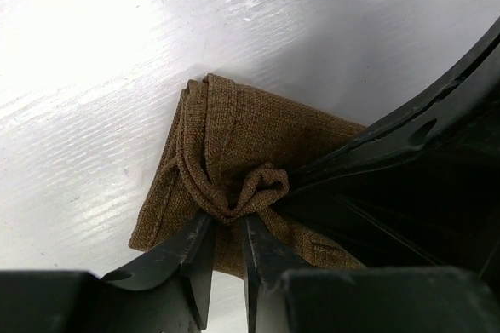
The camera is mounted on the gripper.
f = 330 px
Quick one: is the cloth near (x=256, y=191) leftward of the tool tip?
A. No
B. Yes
A
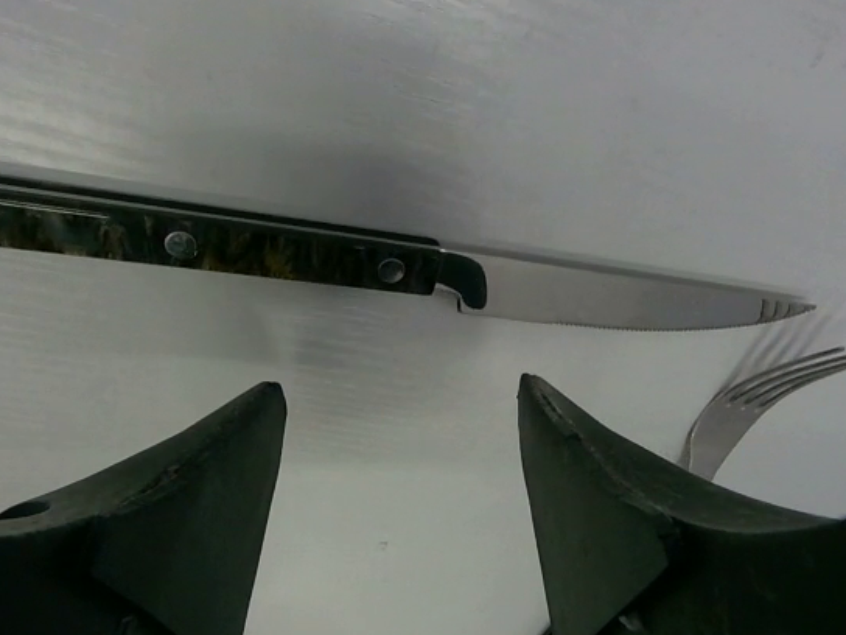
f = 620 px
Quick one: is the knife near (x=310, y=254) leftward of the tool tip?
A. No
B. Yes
B
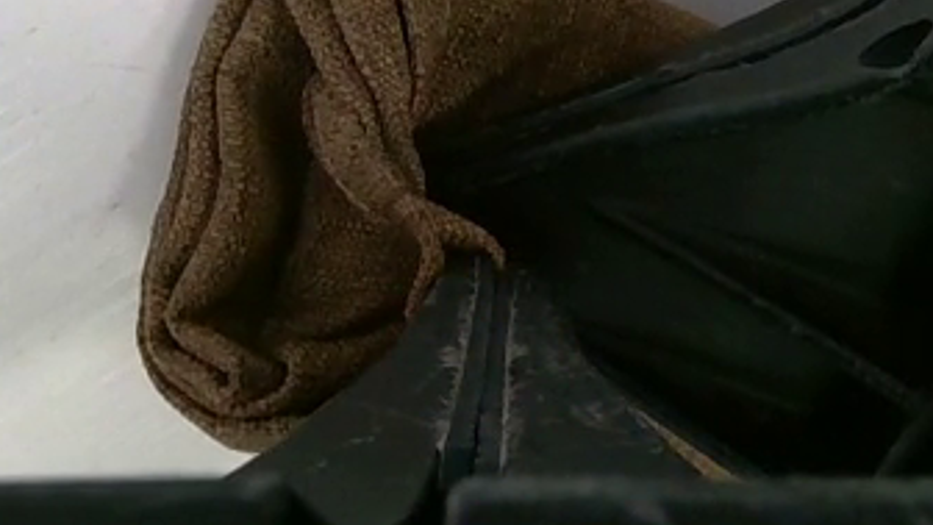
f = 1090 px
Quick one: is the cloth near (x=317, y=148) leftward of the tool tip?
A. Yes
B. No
A
